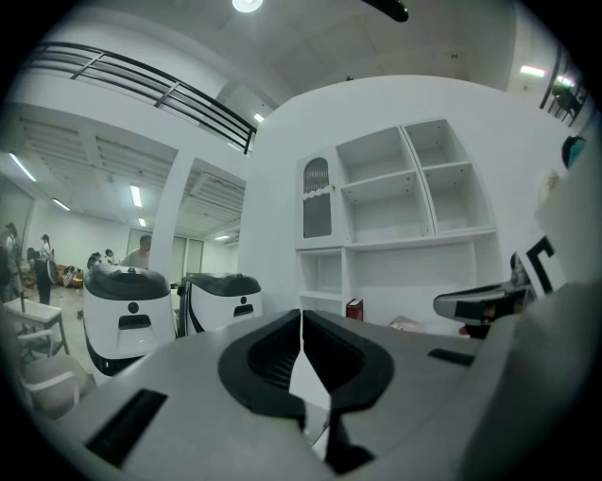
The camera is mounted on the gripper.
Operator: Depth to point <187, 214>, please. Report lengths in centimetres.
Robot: 353.2 centimetres.
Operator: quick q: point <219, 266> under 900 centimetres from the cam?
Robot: Yes.
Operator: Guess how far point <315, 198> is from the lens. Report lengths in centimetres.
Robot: 83.5 centimetres.
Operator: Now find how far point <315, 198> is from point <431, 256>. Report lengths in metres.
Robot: 0.750 metres.
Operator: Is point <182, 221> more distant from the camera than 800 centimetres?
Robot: No.
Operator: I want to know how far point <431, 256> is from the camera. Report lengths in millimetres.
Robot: 626 millimetres.
